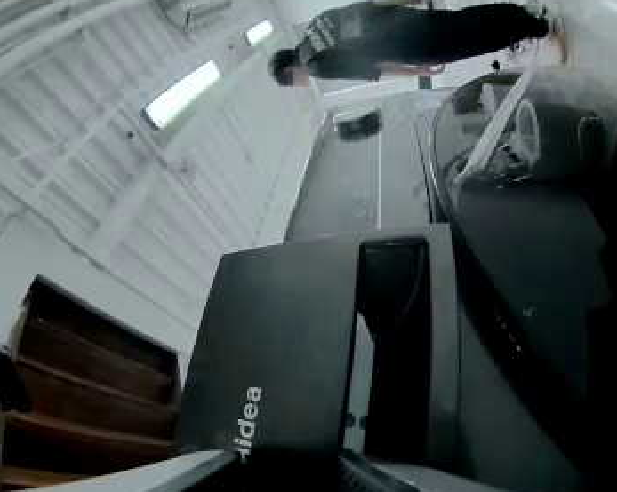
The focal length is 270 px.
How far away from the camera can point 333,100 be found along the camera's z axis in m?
6.048

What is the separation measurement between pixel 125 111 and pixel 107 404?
87.30 inches

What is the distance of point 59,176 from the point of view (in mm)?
1416

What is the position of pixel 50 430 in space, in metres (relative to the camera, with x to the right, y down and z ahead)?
(-1.178, 0.757, 0.706)

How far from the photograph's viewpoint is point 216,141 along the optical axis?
309.1cm

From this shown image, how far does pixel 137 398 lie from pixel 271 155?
391.8 cm

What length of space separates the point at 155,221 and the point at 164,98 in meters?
0.999

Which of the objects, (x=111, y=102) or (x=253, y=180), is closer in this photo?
(x=111, y=102)

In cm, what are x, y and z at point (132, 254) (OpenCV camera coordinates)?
(-137.7, 1.2, 189.7)

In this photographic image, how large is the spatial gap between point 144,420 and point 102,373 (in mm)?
421

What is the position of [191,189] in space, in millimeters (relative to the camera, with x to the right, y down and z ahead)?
(-1161, -611, 2628)

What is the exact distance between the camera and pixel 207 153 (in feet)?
9.584

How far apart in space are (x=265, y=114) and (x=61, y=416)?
4611 millimetres

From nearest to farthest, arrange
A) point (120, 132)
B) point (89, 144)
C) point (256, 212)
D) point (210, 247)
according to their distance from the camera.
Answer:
point (89, 144) → point (120, 132) → point (210, 247) → point (256, 212)

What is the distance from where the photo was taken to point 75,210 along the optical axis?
59.39 inches

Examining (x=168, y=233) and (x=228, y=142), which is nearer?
(x=168, y=233)

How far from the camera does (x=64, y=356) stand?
108.8 centimetres

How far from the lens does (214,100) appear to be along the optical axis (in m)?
2.784

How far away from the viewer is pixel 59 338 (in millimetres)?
1089

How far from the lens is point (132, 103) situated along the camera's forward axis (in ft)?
6.277

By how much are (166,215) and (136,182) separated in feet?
1.463

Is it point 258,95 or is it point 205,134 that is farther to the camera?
point 258,95

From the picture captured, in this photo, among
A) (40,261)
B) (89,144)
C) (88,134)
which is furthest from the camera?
(89,144)
